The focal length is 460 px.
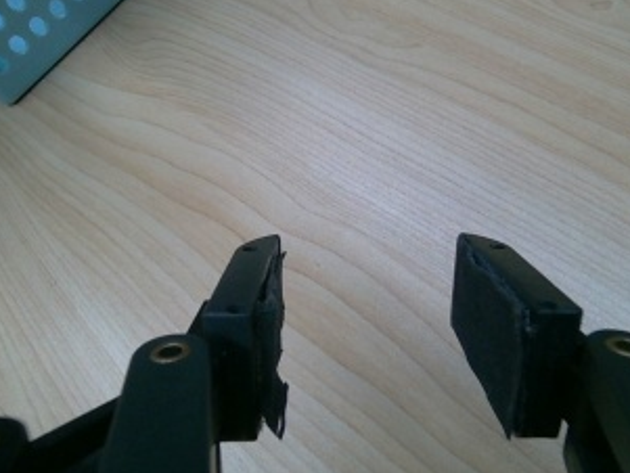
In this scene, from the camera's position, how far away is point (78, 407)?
0.577 ft

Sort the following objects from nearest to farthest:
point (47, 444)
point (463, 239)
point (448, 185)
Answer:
1. point (47, 444)
2. point (463, 239)
3. point (448, 185)

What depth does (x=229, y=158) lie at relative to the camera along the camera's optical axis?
21.4 cm

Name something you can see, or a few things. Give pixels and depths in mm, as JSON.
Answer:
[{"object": "basket", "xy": [3, 36], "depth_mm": 240}]

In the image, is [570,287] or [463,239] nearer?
[463,239]

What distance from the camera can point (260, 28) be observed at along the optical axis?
0.249 meters

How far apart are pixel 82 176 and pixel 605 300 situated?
0.765ft

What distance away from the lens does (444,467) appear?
14.1 centimetres

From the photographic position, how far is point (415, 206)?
183 mm

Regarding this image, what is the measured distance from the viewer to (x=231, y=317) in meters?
0.071

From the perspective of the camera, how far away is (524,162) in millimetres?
181

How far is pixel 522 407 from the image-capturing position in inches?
2.86

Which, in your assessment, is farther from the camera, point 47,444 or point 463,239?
point 463,239

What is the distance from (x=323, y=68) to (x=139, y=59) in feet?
0.357

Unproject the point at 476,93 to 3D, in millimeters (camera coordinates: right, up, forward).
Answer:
(72, 64, 200)

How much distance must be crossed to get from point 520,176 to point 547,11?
94 millimetres

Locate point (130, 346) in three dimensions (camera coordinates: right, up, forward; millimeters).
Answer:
(-73, -44, 182)

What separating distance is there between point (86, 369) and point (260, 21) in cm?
19.4
